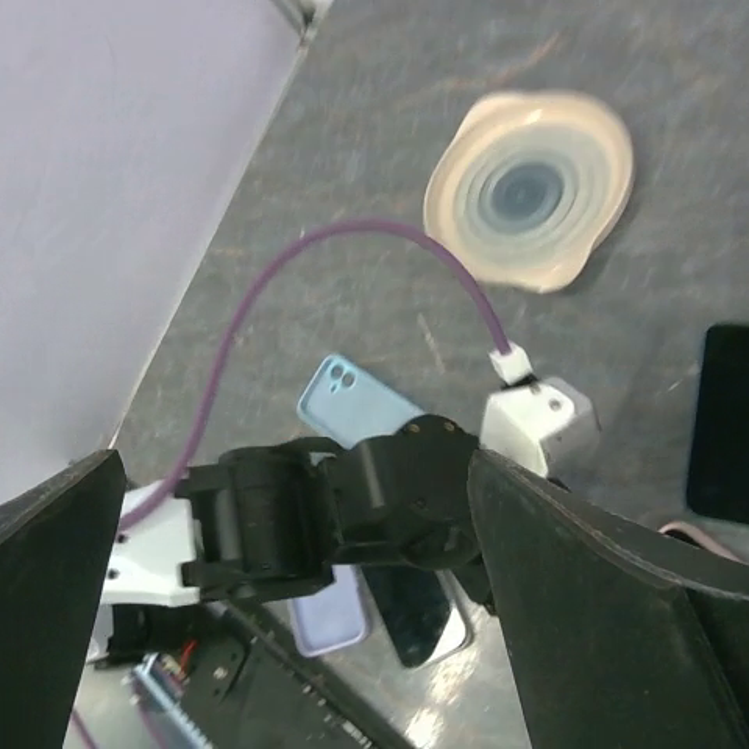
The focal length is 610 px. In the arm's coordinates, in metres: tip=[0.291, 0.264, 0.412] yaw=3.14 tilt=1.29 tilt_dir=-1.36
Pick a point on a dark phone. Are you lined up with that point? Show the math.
Dark phone: at (748, 445)
Going straight down, the gripper lands at: (613, 552)
Gap right in the image ~ 0.099 m
Gap up in the image ~ 0.066 m
Image right, in the arm's axes = (cos(yaw), sin(yaw)) = (cos(3.14), sin(3.14)) = (-1.000, 0.002)
Image up, in the arm's axes = (-sin(yaw), cos(yaw)) = (-0.002, -1.000)
Move = gap right * image right + gap up * image up = 0.099 * (-1.000, 0.002) + 0.066 * (-0.002, -1.000) = (-0.099, -0.066) m
Goal = tip + move = (0.291, 0.264) + (-0.099, -0.066) = (0.192, 0.198) m
Length of the move = sqrt((-0.099)**2 + (-0.066)**2) = 0.119 m
Lined up (within 0.02 m)? 0.119 >= 0.02, so no
